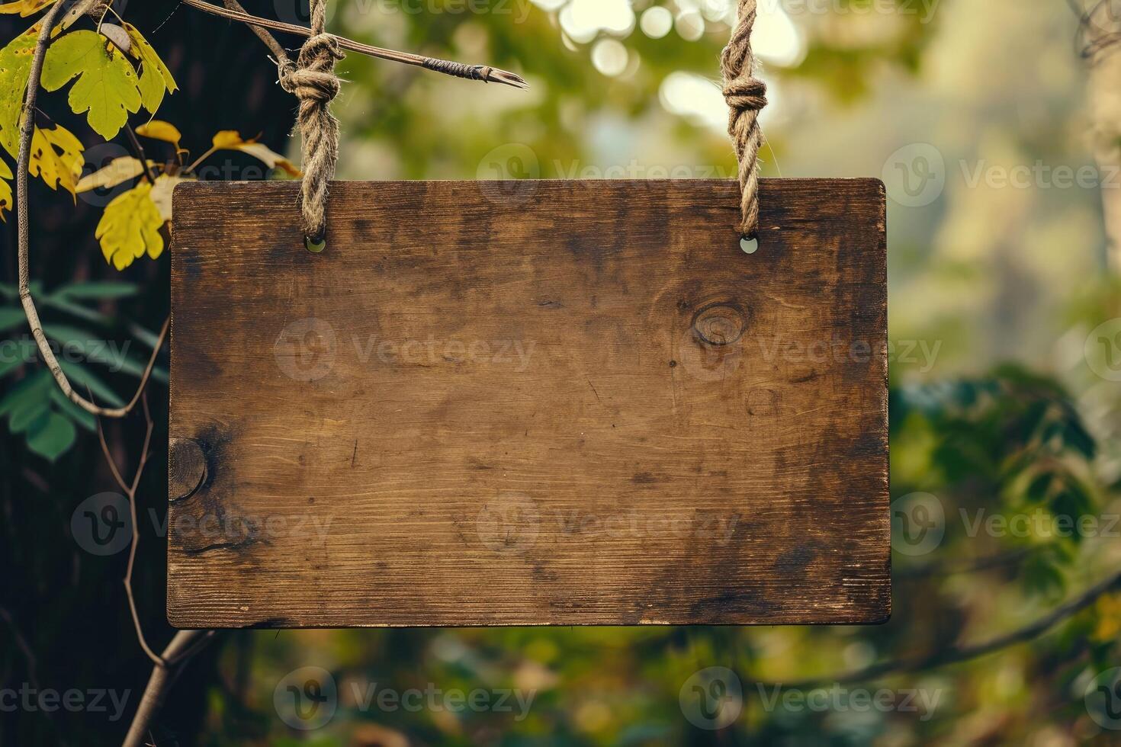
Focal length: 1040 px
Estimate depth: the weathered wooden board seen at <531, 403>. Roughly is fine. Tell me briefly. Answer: I'd say 21 inches.
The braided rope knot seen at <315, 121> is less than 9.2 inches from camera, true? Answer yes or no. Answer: No
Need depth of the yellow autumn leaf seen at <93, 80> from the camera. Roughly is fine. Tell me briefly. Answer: The yellow autumn leaf seen at <93, 80> sits about 22 inches away.
